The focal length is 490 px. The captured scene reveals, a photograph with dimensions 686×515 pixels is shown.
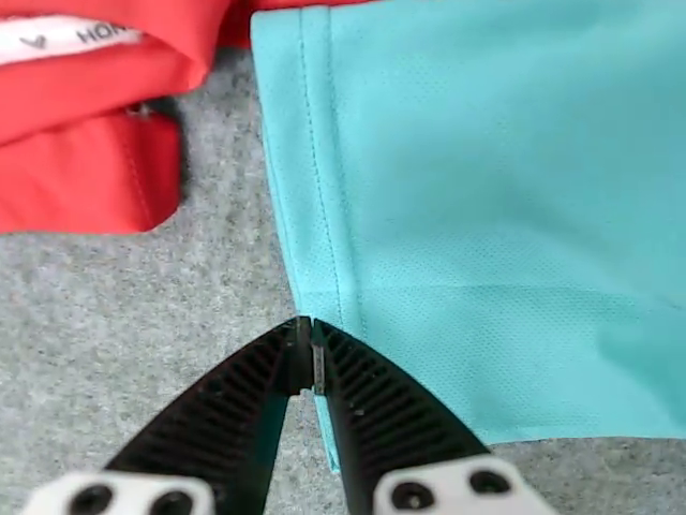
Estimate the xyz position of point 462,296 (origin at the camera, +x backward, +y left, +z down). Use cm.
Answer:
(-15.7, -4.3, 1.4)

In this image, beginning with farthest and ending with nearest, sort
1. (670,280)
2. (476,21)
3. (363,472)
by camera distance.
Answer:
(670,280) → (476,21) → (363,472)

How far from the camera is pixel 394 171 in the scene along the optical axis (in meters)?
0.141

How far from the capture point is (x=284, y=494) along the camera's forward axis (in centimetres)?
21.3

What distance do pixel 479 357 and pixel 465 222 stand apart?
4.8 centimetres

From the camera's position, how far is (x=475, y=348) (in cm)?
16.3

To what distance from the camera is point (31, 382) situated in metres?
0.188

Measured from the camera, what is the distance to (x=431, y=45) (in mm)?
126

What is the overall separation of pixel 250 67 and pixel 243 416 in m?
0.095

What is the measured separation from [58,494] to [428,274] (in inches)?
4.41

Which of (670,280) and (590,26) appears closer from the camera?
(590,26)

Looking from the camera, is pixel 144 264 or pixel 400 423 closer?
pixel 400 423

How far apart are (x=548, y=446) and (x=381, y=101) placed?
0.158m

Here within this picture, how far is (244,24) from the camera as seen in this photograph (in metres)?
0.127

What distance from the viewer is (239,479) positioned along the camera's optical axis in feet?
0.261

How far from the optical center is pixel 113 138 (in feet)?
0.418

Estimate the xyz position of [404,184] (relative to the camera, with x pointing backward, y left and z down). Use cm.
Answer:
(-14.3, -2.2, -2.0)
